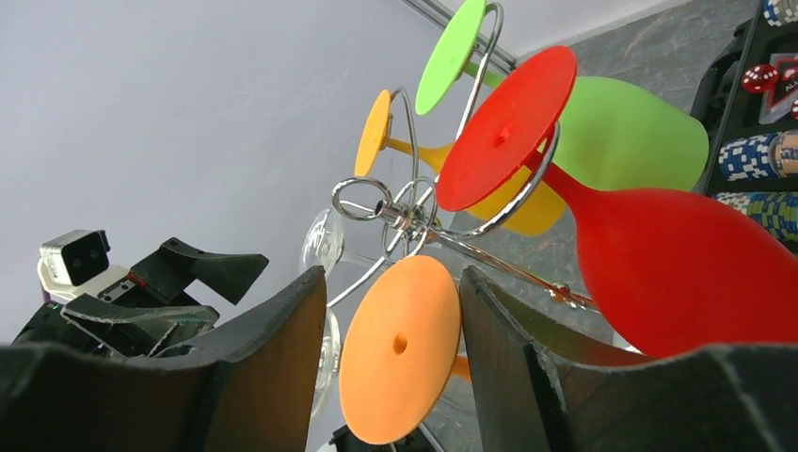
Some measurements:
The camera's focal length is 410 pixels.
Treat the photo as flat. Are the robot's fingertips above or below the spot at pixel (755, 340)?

above

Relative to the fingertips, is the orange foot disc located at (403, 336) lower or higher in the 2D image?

lower

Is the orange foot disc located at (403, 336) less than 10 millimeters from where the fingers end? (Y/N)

N

